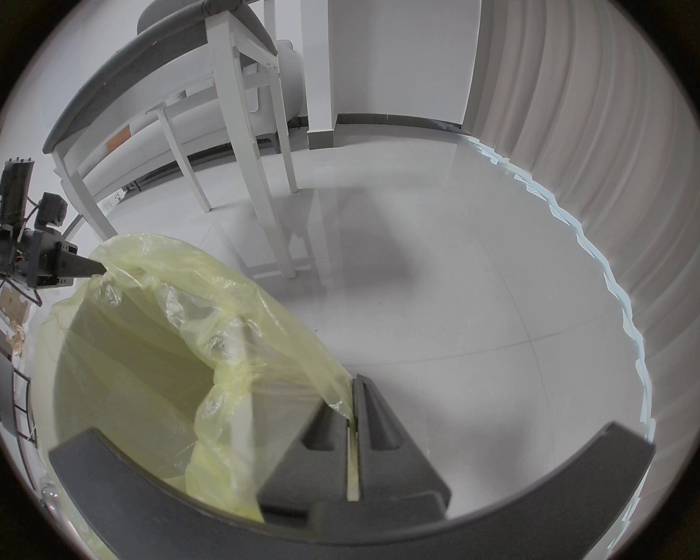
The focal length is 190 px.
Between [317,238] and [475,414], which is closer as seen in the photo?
[475,414]

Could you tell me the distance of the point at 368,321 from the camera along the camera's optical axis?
0.325 meters

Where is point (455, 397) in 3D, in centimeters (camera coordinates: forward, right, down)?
(24.2, 16.6, 18.3)

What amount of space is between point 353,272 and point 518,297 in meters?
0.387

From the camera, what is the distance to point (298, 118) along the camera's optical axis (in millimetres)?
1237

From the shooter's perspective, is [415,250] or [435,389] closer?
[435,389]

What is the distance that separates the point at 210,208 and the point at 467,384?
886 millimetres

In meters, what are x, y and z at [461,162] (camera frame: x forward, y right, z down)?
(0.823, 0.603, -0.637)

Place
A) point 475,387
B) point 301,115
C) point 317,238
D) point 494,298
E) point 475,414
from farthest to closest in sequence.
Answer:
point 301,115, point 317,238, point 494,298, point 475,387, point 475,414

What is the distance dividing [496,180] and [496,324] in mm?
839

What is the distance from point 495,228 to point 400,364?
517 mm

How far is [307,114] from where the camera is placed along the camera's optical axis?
1.228 metres

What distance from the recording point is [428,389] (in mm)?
254

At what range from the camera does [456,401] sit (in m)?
0.239

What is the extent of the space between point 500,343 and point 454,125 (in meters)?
1.917

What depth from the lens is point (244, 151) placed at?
18.4cm

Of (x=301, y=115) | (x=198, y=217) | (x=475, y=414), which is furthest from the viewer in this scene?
(x=301, y=115)

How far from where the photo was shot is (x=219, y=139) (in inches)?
28.91

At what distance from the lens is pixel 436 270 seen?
389mm

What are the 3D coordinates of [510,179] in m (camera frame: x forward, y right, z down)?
(0.765, 0.888, -0.559)

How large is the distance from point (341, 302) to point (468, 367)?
0.253 metres

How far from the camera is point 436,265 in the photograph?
39.8 cm

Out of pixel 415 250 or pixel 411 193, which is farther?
pixel 411 193
